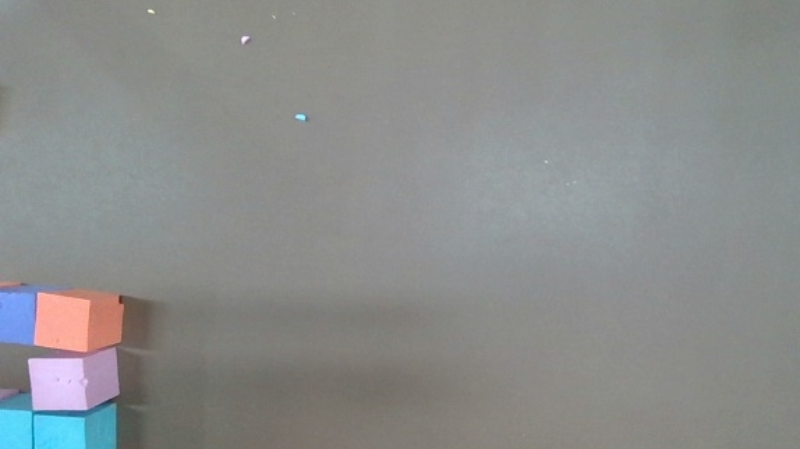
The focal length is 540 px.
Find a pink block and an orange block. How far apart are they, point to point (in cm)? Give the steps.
Pink block: at (70, 381), depth ≈ 59.5 cm
Orange block: at (78, 321), depth ≈ 58.5 cm
Offset across the image ≈ 6.9 cm
Depth offset = 59.5 - 58.5 = 1.0 cm
Distance = sqrt(offset across the image^2 + depth offset^2) = sqrt(6.9^2 + 1.0^2) = 7.0 cm
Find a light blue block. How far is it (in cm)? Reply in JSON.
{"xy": [73, 439], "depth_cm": 60.4}
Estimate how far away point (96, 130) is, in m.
0.627
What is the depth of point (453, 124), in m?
0.618
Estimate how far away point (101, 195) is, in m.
0.635
